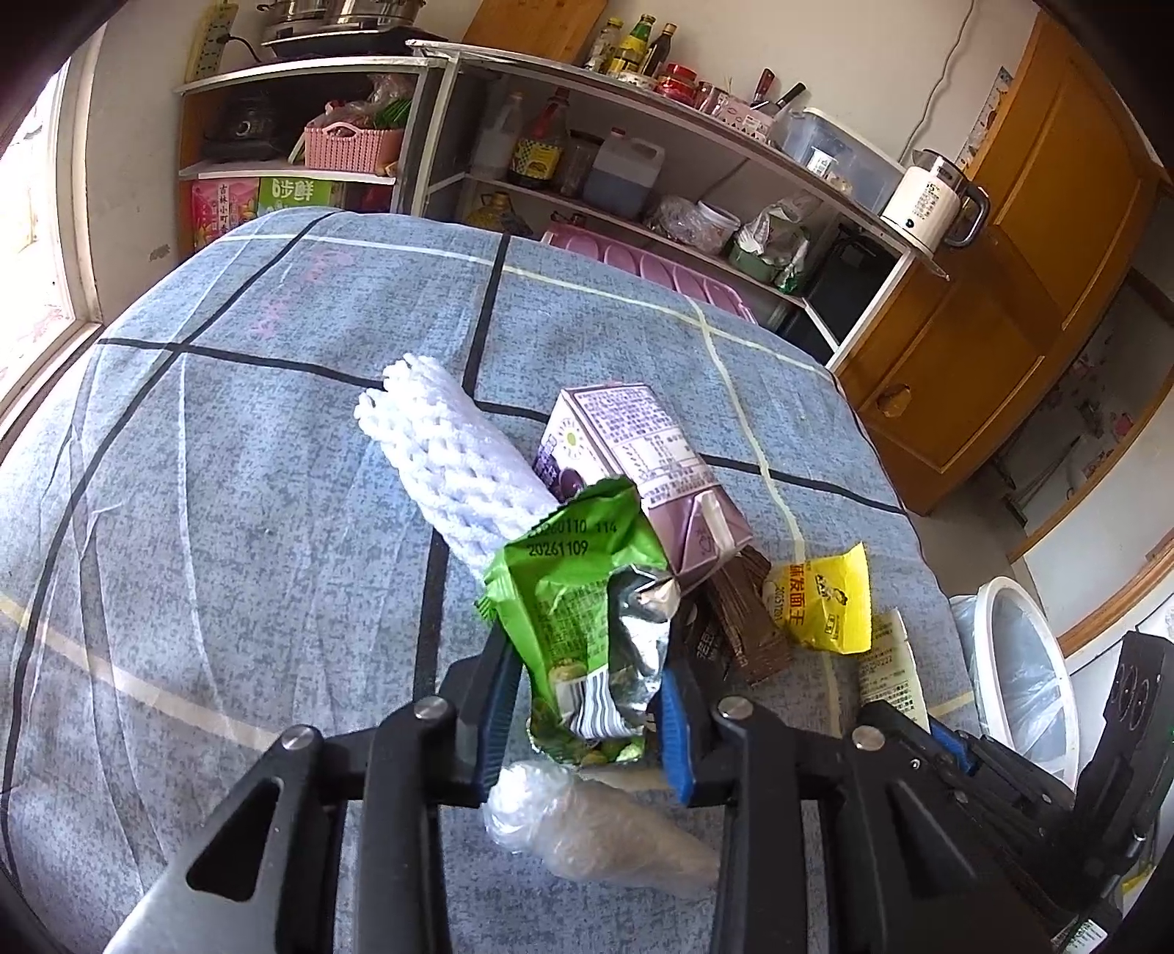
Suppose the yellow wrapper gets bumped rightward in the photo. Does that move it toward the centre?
No
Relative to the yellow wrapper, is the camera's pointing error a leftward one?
Yes
